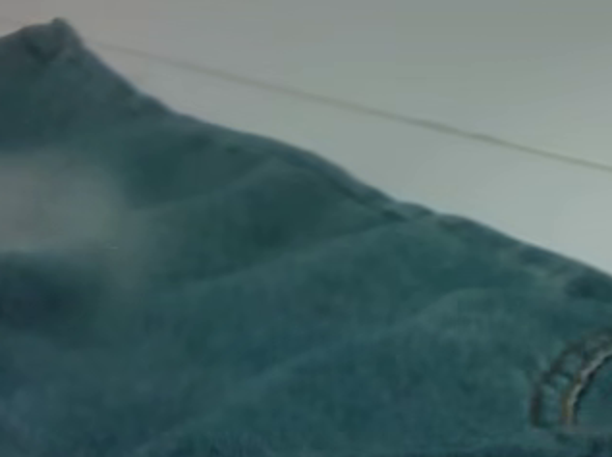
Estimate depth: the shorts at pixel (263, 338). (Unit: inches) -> 13.0
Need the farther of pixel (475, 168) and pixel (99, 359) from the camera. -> pixel (475, 168)
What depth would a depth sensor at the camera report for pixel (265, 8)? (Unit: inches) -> 27.1
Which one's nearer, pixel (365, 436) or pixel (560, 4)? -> pixel (365, 436)
